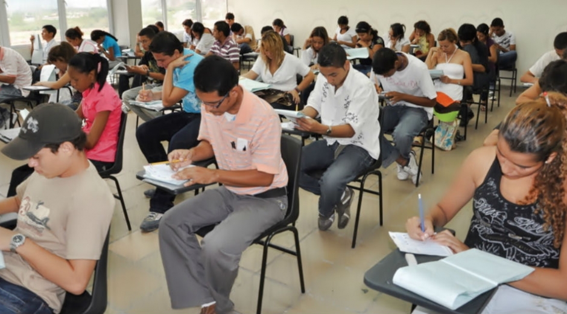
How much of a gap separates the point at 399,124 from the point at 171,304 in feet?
7.57

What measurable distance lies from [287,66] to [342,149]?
5.26 ft

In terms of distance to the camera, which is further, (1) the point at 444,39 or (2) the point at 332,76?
(1) the point at 444,39

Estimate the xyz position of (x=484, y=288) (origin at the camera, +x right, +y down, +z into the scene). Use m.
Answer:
(0.48, 0.32, 1.15)

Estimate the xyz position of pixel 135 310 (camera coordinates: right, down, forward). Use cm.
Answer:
(-71, 74, 231)

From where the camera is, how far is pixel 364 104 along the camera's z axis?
281cm

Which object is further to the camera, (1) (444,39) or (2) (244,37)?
(2) (244,37)

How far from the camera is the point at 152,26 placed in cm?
606

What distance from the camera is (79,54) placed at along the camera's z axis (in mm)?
2896

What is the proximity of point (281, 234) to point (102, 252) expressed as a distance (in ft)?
5.40

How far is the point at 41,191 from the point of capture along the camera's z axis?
4.99ft

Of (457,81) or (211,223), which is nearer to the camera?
(211,223)

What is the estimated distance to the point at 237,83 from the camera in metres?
2.05

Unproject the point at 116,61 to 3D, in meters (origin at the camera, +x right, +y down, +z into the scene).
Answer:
(-2.55, -1.45, 7.35)

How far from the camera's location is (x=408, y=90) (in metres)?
3.79

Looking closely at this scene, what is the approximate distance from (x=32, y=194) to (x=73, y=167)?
0.64 ft

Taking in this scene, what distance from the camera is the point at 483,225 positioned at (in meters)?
1.58

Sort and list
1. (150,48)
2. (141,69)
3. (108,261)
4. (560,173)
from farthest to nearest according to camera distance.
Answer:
1. (141,69)
2. (150,48)
3. (108,261)
4. (560,173)

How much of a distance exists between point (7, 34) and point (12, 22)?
230mm

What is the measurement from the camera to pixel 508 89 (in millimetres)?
7922

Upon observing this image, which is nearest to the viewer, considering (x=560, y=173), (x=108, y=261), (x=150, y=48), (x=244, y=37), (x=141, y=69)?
(x=560, y=173)

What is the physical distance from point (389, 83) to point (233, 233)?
91.4 inches

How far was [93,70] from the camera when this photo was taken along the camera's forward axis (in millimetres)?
2871
